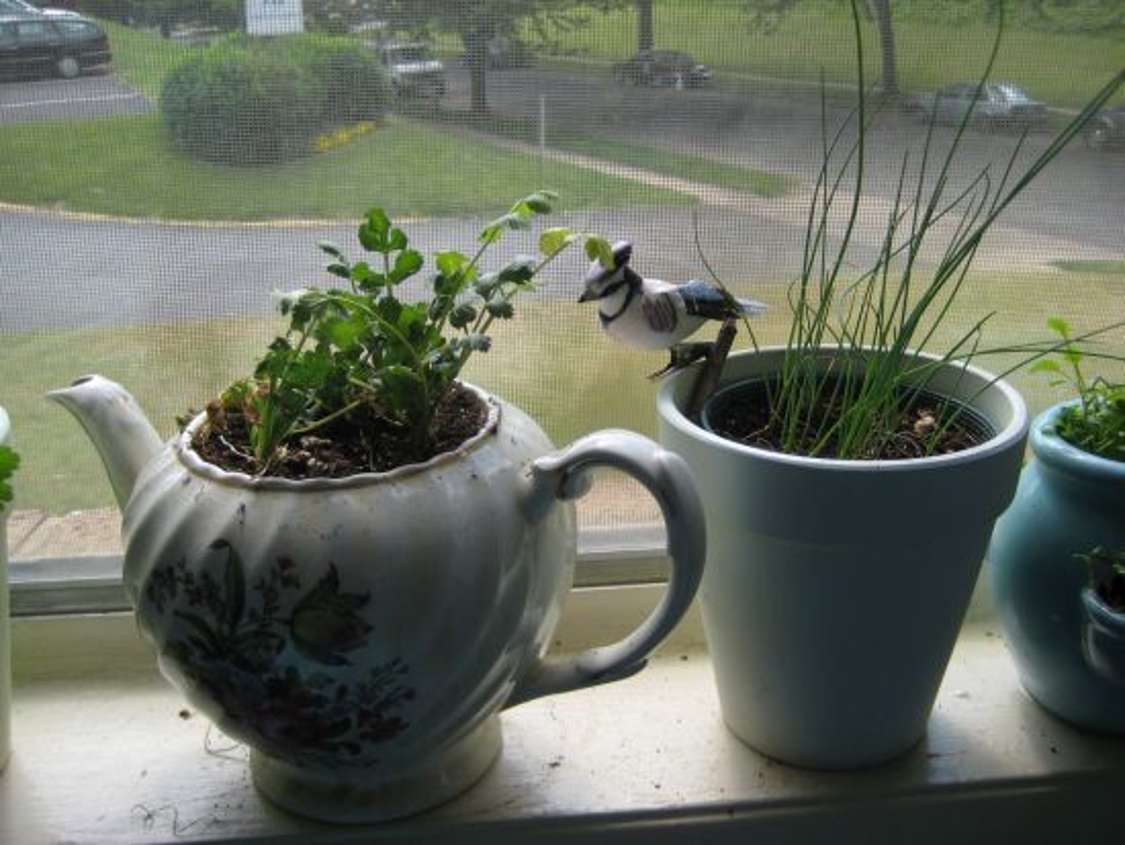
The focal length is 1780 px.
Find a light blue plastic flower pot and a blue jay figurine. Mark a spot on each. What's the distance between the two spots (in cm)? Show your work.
Light blue plastic flower pot: at (841, 571), depth ≈ 64.9 cm
Blue jay figurine: at (657, 307), depth ≈ 68.0 cm
Difference in the image plane ≈ 11.8 cm
Depth difference = 68.0 − 64.9 = 3.1 cm
Total distance = √(difference in the image plane² + depth difference²) = √(11.8² + 3.1²) = 12.2 cm
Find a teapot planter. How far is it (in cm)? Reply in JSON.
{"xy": [371, 598], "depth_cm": 58.6}
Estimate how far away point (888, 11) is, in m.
0.729
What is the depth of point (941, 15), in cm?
73.2
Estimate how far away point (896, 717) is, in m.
0.700
